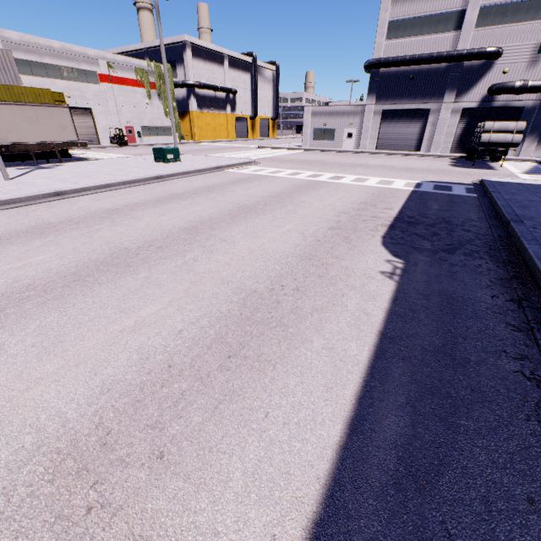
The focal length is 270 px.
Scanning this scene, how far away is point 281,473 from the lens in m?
2.34

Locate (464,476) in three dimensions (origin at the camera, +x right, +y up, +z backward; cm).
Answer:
(167, -178, -233)

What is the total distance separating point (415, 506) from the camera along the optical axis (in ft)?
7.03

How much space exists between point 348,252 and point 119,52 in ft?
229

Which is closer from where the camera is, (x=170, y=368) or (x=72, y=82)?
(x=170, y=368)

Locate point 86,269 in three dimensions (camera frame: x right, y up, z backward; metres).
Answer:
(-3.83, 0.03, -5.63)

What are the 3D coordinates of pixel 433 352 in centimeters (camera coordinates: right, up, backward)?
(218, -110, -362)

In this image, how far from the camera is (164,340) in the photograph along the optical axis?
149 inches

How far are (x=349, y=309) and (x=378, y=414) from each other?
1.85m

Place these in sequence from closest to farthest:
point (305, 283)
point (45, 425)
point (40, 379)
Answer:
point (45, 425) → point (40, 379) → point (305, 283)

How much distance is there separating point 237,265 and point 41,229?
6206mm

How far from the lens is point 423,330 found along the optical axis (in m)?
4.03

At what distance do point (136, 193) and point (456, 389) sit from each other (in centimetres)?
1284

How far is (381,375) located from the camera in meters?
3.28

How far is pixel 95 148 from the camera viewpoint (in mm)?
34906

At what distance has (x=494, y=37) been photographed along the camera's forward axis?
992 inches

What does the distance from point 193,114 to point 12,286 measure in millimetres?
54427

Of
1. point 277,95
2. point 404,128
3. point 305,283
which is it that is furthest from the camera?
point 277,95

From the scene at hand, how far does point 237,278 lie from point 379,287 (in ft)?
8.87

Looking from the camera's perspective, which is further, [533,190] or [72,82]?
[72,82]

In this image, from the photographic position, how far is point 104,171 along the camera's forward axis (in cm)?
1605

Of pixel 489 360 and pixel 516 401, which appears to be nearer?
pixel 516 401

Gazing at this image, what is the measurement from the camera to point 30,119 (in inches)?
765
